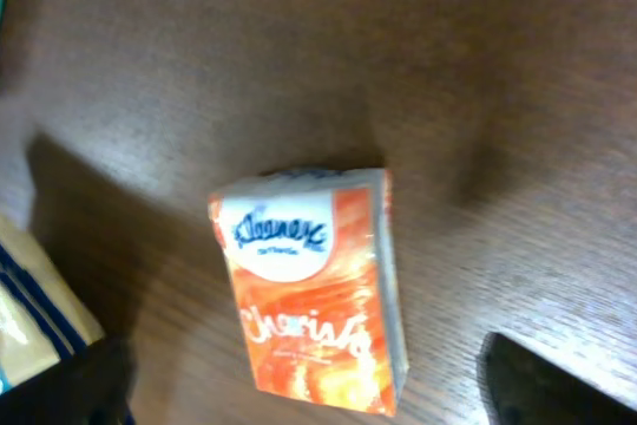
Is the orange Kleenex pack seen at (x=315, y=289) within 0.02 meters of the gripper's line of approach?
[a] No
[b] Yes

b

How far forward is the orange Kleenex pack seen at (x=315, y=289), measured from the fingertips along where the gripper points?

0.015 meters

